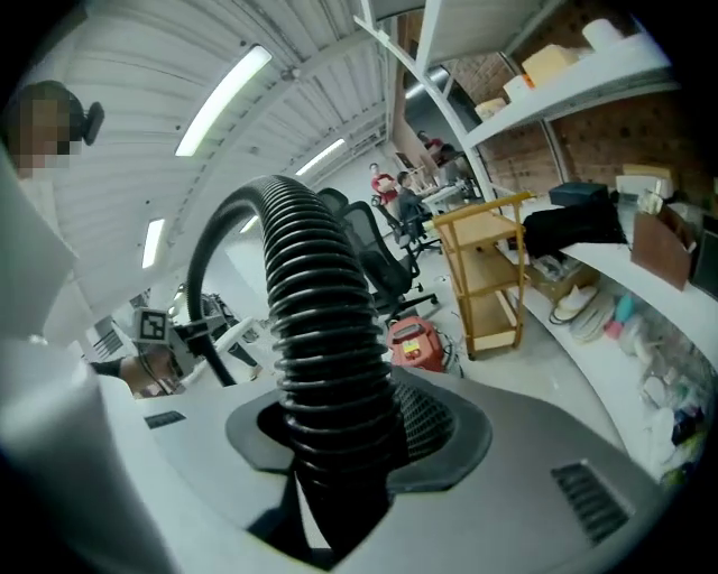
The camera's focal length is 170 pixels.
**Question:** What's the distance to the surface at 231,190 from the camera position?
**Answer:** ~270 centimeters

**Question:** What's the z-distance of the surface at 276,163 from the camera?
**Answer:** ~290 centimeters

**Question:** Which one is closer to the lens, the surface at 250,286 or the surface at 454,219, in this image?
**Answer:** The surface at 454,219

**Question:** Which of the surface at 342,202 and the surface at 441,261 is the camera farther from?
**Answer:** The surface at 441,261

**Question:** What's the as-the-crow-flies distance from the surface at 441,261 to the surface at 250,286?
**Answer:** ~444 centimeters

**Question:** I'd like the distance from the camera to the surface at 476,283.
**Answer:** ~67 centimeters

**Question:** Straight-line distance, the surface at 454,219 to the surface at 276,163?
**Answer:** ~388 centimeters

